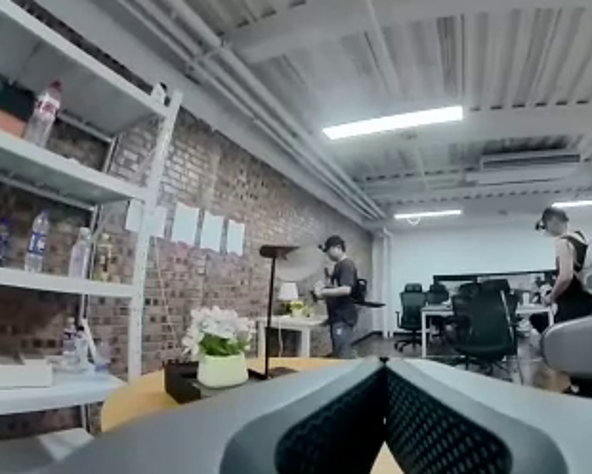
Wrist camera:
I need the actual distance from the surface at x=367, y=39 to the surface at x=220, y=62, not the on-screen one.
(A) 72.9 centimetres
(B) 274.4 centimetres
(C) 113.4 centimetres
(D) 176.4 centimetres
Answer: (C)
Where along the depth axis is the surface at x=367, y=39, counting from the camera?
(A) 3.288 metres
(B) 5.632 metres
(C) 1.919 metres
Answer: (C)
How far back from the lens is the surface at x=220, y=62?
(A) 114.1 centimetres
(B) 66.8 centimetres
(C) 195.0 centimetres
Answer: (C)
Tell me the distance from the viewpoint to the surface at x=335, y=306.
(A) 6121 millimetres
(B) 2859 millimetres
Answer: (B)
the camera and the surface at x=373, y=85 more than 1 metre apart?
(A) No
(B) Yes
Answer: (B)
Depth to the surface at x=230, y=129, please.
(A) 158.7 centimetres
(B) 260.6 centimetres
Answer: (B)
